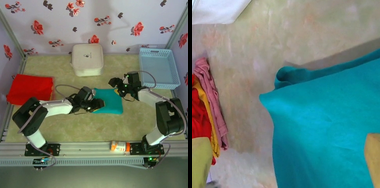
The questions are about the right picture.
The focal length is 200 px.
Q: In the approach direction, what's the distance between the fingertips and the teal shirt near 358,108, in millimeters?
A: 56 mm
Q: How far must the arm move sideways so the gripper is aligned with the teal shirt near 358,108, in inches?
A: right: 2.2 in
